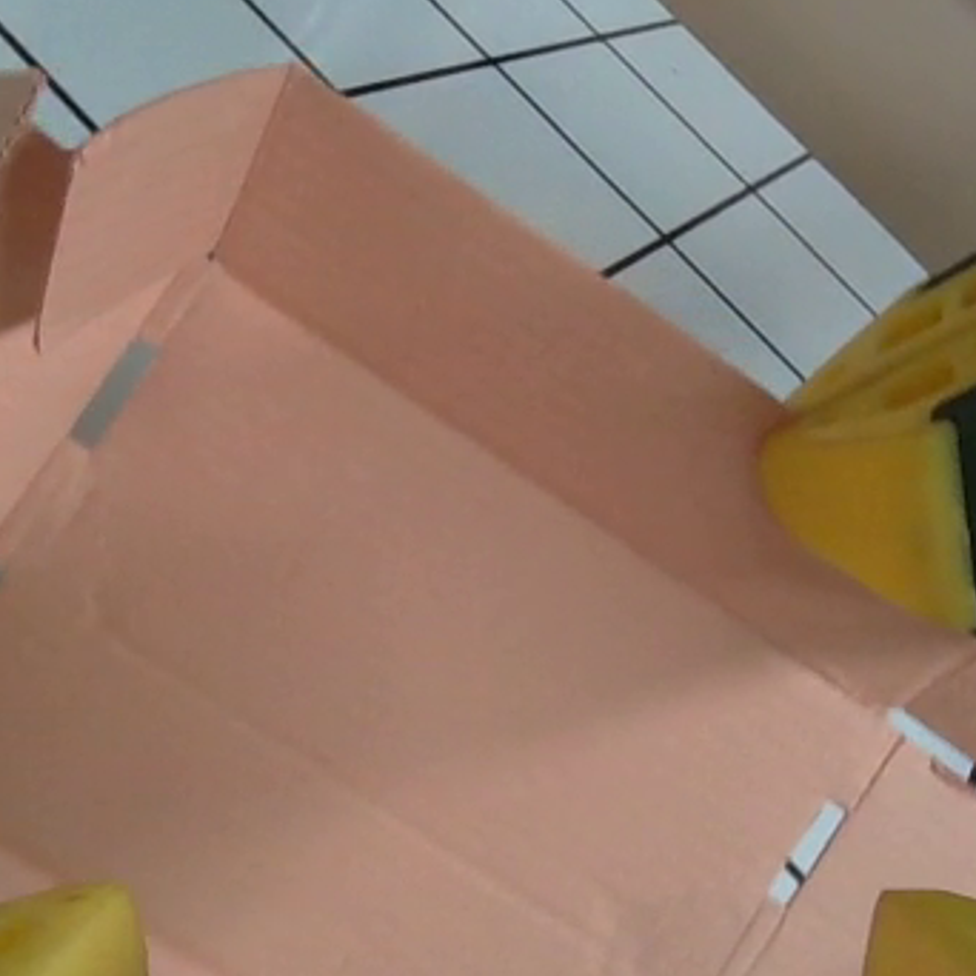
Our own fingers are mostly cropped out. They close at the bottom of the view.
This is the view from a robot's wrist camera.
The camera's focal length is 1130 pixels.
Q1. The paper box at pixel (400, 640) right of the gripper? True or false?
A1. False

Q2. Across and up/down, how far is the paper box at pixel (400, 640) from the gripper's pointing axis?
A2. Left: 0.6 in; down: 1.1 in

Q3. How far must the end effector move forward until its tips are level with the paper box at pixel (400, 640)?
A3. Approx. 3.6 in

